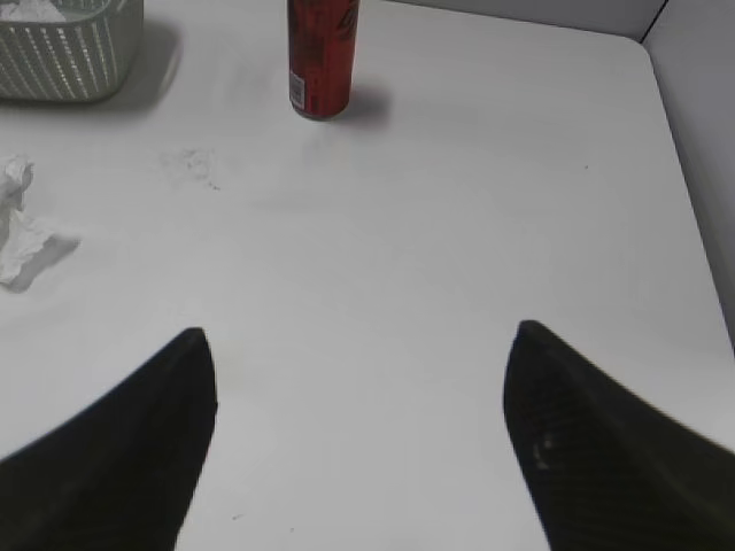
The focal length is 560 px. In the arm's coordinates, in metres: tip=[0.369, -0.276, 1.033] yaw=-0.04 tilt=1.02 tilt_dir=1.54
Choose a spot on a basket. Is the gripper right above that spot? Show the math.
Basket: pixel (75, 60)
Spot straight below the gripper: (362, 538)
Error right in the image ≈ -0.221 m
Error up in the image ≈ 0.328 m
Image right, in the arm's axes = (cos(yaw), sin(yaw)) = (cos(-0.04), sin(-0.04)) = (0.999, -0.040)
Image up, in the arm's axes = (-sin(yaw), cos(yaw)) = (0.040, 0.999)
Move = error right × image right + error up × image up = -0.221 × (0.999, -0.040) + 0.328 × (0.040, 0.999) = (-0.208, 0.337) m
New position = tip + move = (0.369, -0.276) + (-0.208, 0.337) = (0.161, 0.061) m
Length of the move = √((-0.208)² + 0.337²) = 0.396 m
Lined up (within 0.02 m)? 0.396 ≥ 0.02, so no
